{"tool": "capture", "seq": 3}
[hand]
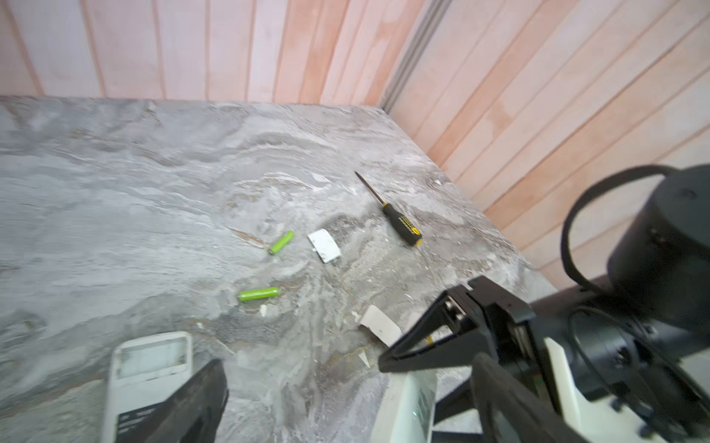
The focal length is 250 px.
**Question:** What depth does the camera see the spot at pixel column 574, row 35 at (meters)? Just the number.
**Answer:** 0.525

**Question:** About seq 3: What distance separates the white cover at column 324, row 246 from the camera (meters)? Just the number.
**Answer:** 0.368

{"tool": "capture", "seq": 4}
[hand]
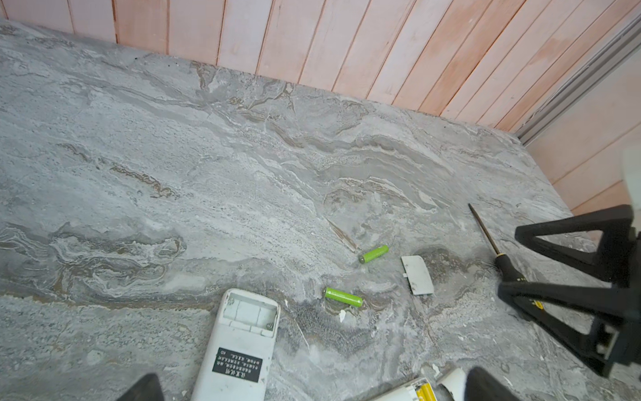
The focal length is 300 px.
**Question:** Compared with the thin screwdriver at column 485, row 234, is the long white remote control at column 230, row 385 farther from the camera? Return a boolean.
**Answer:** false

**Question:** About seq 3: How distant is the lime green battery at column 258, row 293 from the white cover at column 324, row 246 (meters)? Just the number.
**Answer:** 0.119

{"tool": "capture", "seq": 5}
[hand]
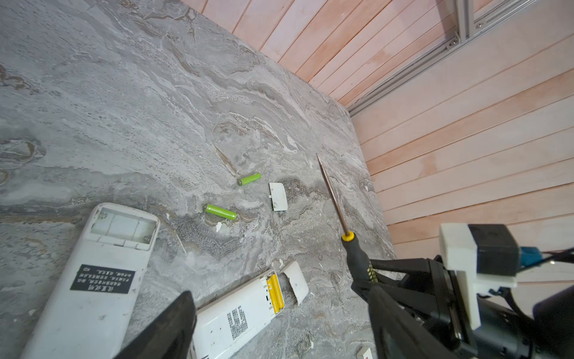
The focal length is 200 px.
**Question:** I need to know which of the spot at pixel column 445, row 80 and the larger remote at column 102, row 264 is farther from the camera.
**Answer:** spot at pixel column 445, row 80

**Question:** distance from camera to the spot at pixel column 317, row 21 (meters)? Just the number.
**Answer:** 0.476

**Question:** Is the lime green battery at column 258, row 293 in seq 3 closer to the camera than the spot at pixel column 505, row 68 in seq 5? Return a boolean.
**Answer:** true

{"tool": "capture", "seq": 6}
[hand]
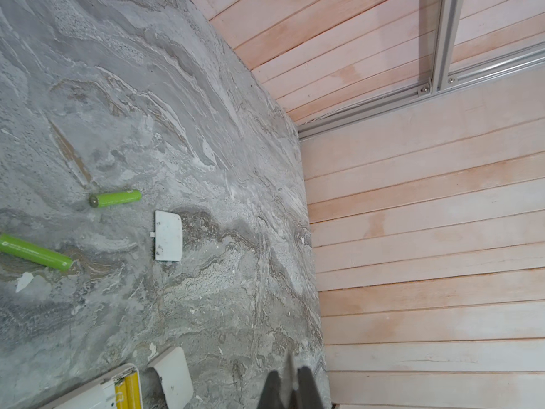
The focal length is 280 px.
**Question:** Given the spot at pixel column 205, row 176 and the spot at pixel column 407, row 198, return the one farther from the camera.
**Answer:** spot at pixel column 407, row 198

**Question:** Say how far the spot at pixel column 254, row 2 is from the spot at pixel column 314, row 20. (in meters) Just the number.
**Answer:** 0.117

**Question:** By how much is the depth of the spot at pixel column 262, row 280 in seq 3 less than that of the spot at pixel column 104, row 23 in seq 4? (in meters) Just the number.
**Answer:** 0.114

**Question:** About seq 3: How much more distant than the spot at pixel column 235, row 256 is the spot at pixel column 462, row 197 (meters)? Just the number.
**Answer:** 0.369

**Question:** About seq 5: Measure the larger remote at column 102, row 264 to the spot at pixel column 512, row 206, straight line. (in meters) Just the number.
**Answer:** 0.859

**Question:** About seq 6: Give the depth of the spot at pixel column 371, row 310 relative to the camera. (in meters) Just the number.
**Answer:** 0.713

